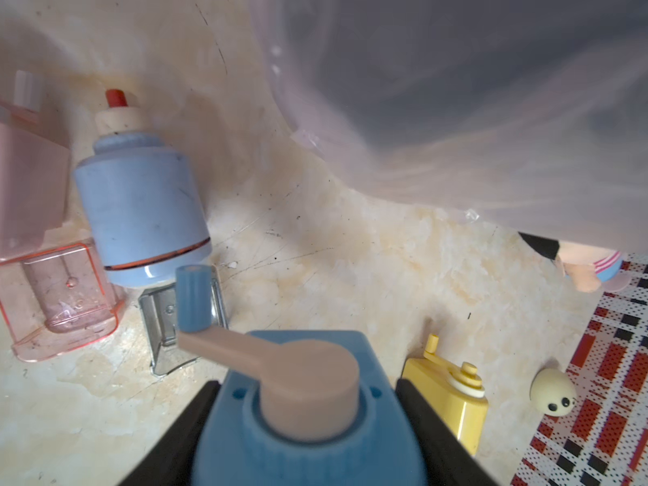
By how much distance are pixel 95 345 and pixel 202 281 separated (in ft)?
0.63

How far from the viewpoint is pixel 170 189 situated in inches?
5.27

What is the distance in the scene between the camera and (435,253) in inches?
13.68

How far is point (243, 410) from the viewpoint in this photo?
7.0 cm

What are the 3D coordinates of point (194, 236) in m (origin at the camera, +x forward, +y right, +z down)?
(0.144, -0.071, -0.003)

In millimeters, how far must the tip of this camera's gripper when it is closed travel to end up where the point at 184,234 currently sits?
97

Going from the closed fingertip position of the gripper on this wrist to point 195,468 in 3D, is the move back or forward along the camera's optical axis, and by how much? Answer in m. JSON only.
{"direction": "back", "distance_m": 0.036}

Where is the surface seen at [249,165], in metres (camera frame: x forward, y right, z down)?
(0.231, -0.065, -0.063)

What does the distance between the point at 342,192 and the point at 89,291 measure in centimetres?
22.5

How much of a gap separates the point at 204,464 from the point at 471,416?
306 mm

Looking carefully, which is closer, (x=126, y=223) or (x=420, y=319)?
(x=126, y=223)

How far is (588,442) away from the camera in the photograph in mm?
537

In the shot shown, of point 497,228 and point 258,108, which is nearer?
point 258,108

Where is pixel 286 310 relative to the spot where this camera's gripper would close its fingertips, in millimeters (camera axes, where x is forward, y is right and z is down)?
(171, -31, 12)

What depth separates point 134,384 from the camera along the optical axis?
0.21 metres

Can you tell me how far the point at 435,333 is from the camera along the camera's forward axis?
14.44 inches

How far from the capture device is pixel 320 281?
0.28 m

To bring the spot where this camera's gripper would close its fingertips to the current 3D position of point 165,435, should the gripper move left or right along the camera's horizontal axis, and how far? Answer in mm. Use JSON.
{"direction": "left", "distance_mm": 32}

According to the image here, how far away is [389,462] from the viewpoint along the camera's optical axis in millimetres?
62

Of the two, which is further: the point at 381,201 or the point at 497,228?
the point at 497,228

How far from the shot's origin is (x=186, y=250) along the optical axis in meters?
0.14

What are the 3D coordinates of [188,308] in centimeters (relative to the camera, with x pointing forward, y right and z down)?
(8.0, -4.1, 1.8)

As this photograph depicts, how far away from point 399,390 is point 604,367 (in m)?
0.74

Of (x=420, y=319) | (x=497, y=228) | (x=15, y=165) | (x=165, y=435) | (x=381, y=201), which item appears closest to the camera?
(x=165, y=435)

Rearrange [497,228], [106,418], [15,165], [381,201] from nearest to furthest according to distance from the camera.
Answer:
[15,165], [106,418], [381,201], [497,228]

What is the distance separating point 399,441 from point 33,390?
0.26 m

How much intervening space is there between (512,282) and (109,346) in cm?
49.9
